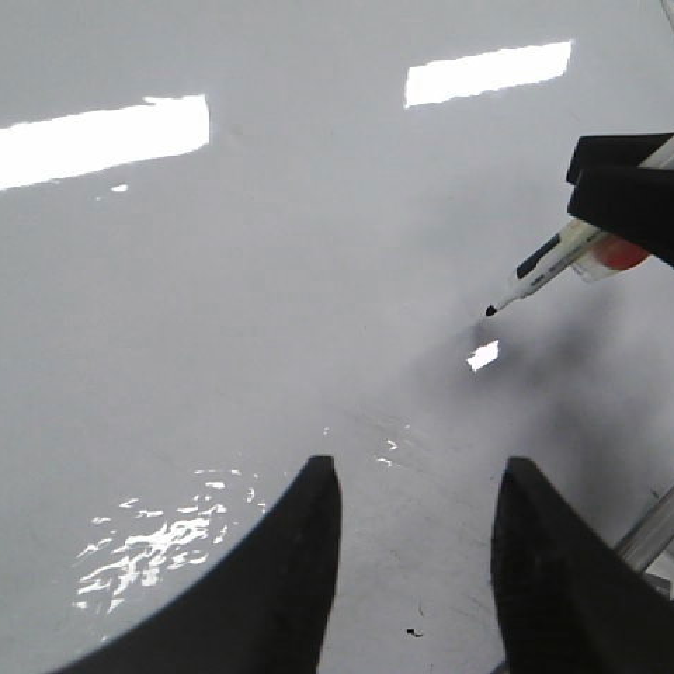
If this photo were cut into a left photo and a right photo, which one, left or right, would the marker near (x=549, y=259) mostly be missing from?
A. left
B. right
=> A
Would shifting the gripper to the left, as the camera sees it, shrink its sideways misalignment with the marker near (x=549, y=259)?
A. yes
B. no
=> B
